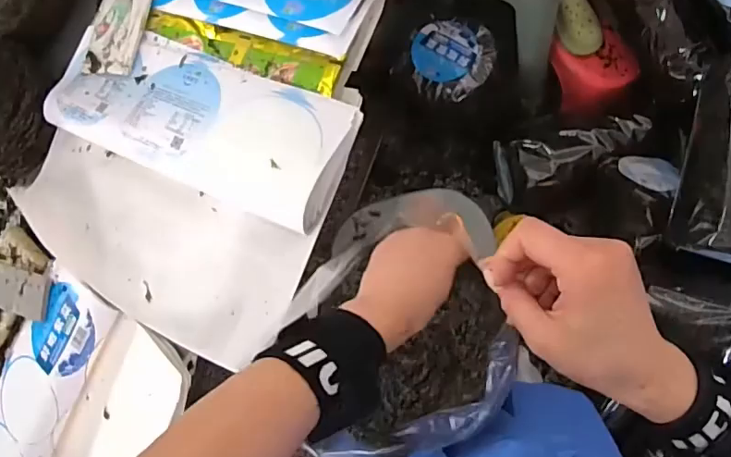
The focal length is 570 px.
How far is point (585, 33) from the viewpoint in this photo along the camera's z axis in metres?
1.166

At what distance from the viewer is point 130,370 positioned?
28.75 inches

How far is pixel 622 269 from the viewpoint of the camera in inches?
11.16

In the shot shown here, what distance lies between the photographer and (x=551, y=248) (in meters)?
0.293

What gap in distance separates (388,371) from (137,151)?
443mm

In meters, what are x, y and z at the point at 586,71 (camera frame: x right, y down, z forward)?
(0.512, -0.359, 1.211)

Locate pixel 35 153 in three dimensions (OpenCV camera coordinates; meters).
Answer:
(-0.535, -0.109, 0.802)

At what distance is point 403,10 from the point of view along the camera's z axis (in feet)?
4.052

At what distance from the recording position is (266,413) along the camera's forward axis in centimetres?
31.6

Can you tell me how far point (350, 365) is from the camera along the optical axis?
36.7cm

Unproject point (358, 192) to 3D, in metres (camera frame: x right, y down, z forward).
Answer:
(-0.018, -0.090, 1.433)

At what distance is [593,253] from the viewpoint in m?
0.285

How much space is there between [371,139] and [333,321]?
108.5 centimetres

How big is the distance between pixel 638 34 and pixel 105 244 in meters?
1.105

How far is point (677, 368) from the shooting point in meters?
0.294
